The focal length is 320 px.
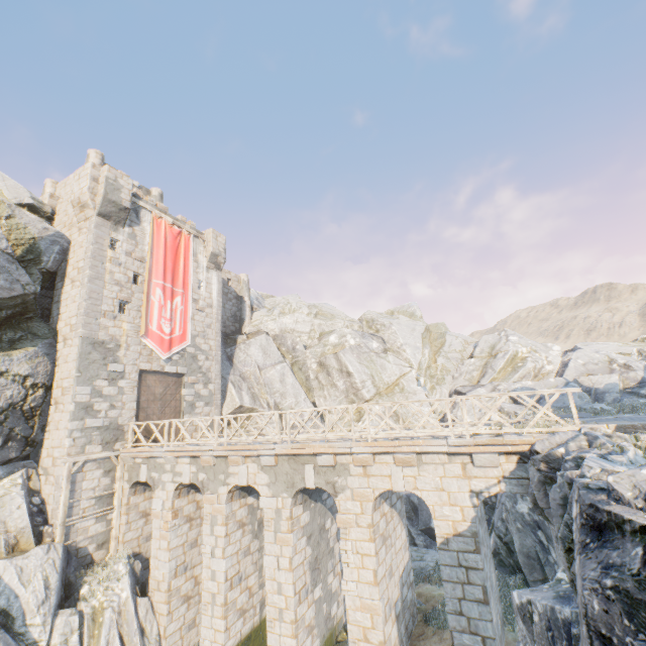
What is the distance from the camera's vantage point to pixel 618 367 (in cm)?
2536

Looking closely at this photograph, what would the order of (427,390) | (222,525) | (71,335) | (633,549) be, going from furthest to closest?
1. (427,390)
2. (71,335)
3. (222,525)
4. (633,549)

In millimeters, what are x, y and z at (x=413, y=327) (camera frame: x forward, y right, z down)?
(34062, 9527, 479)

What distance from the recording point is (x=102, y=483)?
1482 cm

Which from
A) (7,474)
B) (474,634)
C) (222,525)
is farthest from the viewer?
(7,474)

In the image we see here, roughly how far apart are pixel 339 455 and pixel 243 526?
5942 mm

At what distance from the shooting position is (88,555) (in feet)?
45.4

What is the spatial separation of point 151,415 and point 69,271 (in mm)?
8743

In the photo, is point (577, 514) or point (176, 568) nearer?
point (577, 514)

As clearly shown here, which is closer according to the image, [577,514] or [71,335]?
[577,514]

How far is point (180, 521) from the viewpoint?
554 inches

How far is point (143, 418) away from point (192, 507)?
5.57 metres

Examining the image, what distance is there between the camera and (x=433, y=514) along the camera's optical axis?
9.33 meters

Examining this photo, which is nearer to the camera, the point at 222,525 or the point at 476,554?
the point at 476,554

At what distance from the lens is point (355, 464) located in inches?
411

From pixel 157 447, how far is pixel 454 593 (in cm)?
1259

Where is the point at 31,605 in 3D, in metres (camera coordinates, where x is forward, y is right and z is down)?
(10.82, -9.76, 9.45)

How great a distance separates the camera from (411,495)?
74.1ft

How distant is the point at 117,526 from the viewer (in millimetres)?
14875

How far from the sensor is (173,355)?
19.5 meters

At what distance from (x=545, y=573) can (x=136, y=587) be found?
51.0 feet

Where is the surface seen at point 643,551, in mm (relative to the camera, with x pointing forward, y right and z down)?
(2398, 2380, 1698)

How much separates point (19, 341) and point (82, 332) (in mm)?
2524
